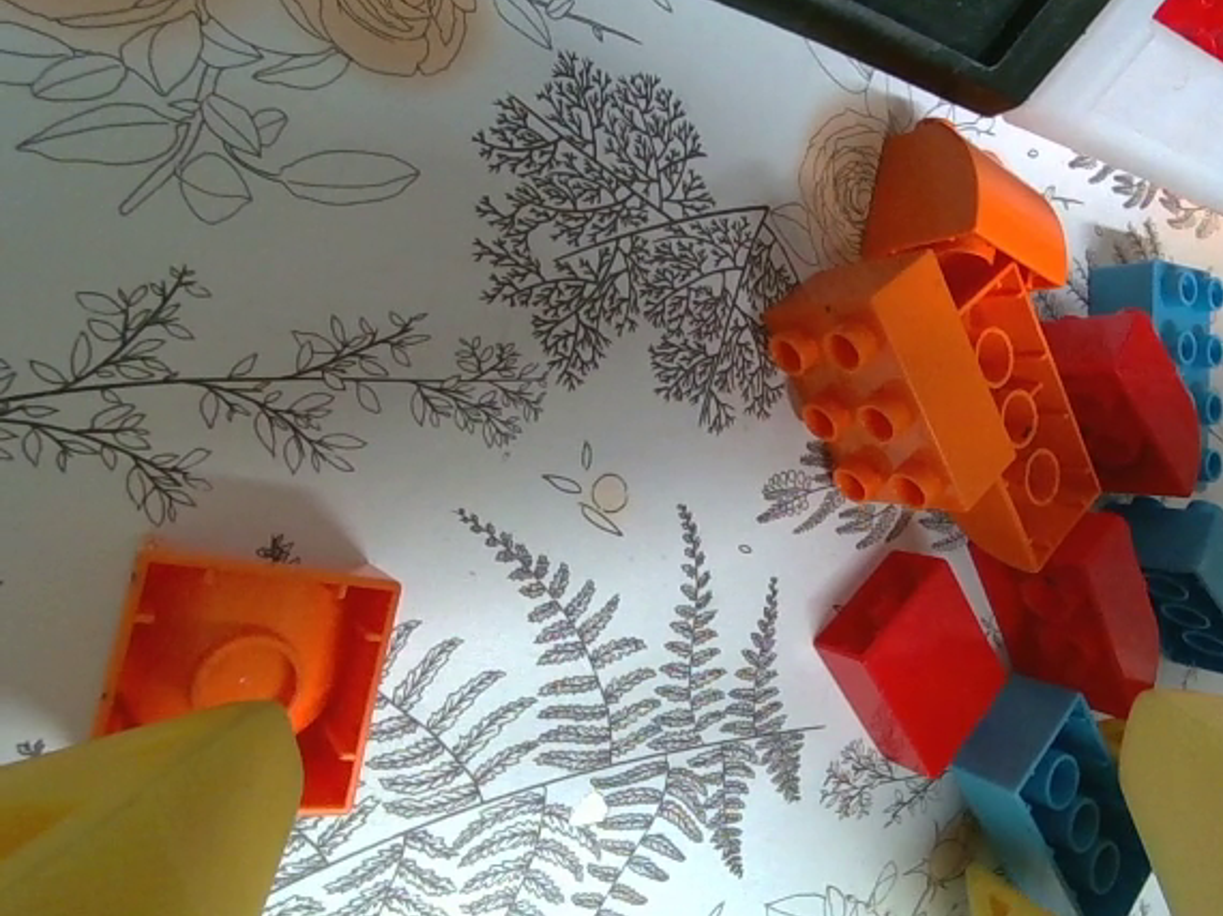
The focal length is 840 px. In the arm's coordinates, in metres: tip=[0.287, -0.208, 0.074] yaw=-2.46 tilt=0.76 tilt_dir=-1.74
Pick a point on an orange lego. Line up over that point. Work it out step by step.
Orange lego: at (217, 631)
Going straight down, the gripper lands at: (505, 636)
Offset right in the image ≈ -0.044 m
Offset up in the image ≈ 0.009 m
Image right, in the arm's axes = (cos(yaw), sin(yaw)) = (cos(-2.46), sin(-2.46)) = (-0.777, -0.630)
Image up, in the arm's axes = (-sin(yaw), cos(yaw)) = (0.630, -0.777)
Move = offset right · image right + offset up · image up = -0.044 · (-0.777, -0.630) + 0.009 · (0.630, -0.777) = (0.040, 0.021) m
Goal = tip + move = (0.287, -0.208) + (0.040, 0.021) = (0.327, -0.187) m
Length of the move = √(0.040² + 0.021²) = 0.045 m
Already lined up (within 0.02 m)? 0.045 ≥ 0.02, so no
